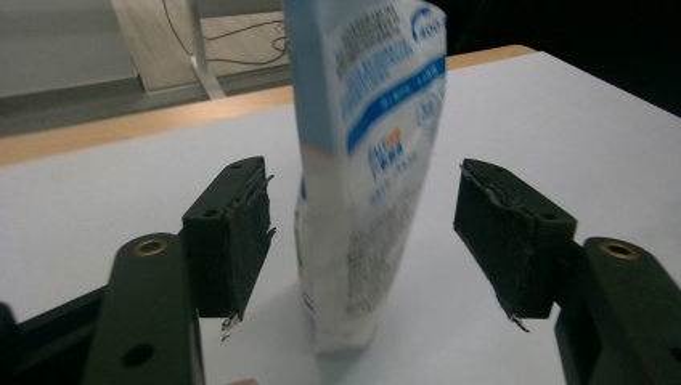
Question: Out of the surface at (8, 255) and the surface at (251, 265), which one is the farther away? Use a full sentence.
Answer: Between the surface at (8, 255) and the surface at (251, 265), the greater distance from the camera belongs to the surface at (8, 255).

Question: please estimate depth for the surface at (328, 331)
Use a full sentence.
Answer: From the look of it, the surface at (328, 331) is 16.0 cm from the camera.

Question: Report the depth value at the surface at (591, 303). Use a full sentence.
Answer: The surface at (591, 303) sits 6.4 cm from the camera.

Question: What is the depth value of the surface at (163, 162)? Use a full sentence.
Answer: From the look of it, the surface at (163, 162) is 28.9 cm from the camera.

Question: Camera distance of the surface at (484, 340)? Use a full sentence.
Answer: The camera sees the surface at (484, 340) at a depth of 21.1 cm.

